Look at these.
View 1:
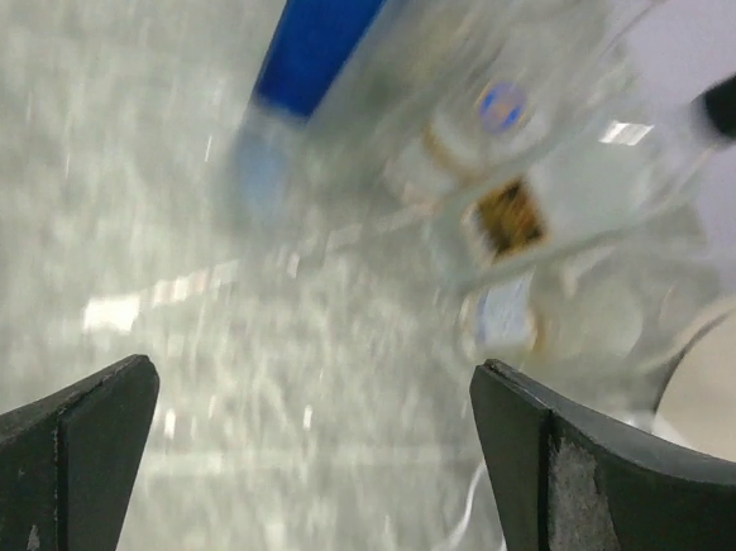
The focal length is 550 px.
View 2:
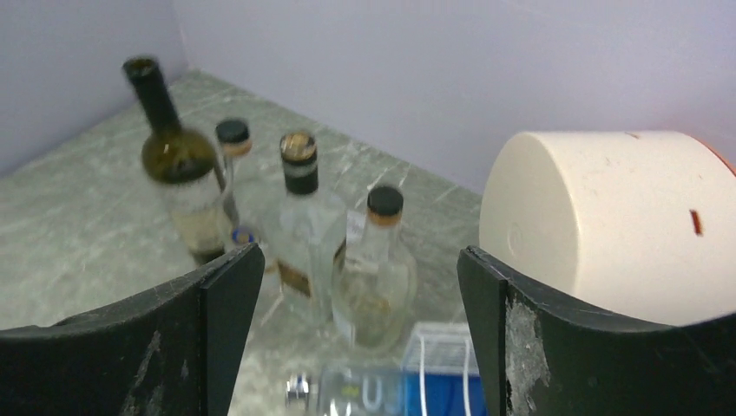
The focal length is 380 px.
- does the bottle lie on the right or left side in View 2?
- left
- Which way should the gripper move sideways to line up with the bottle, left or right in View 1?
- right
